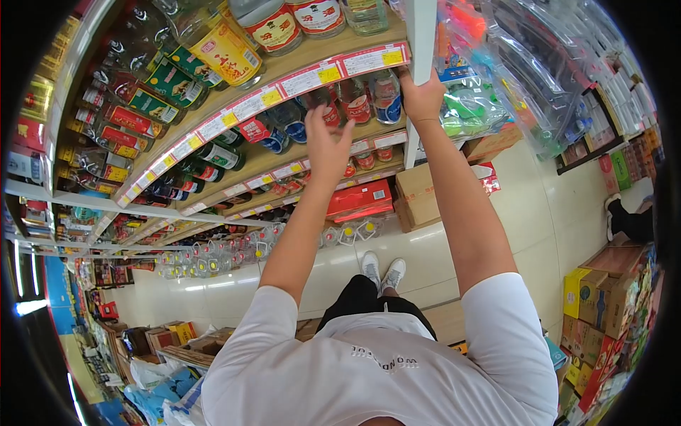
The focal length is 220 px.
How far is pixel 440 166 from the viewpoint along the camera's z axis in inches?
12.64

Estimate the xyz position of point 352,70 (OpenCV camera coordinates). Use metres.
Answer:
(0.020, -0.207, 0.265)

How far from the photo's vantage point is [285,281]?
37.7 cm

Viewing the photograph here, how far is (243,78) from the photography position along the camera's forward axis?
25.4cm

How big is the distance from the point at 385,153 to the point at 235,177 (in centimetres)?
51.3

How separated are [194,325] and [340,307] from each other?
7.620ft

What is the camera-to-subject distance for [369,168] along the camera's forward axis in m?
0.824

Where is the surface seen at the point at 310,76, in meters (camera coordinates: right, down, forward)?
(-0.041, -0.199, 0.268)

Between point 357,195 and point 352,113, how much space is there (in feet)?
1.653

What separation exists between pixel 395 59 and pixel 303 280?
40.8cm

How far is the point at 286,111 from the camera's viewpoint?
1.475 feet

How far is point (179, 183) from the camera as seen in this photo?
616 millimetres

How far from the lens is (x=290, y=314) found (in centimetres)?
33.1

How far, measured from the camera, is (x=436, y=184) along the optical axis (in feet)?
1.077

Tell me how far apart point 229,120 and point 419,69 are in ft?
1.050

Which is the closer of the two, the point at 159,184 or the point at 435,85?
the point at 435,85

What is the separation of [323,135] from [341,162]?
0.060 metres

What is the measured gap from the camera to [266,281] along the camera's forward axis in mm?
385

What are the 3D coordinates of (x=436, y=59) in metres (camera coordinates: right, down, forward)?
(0.228, -0.362, 0.375)
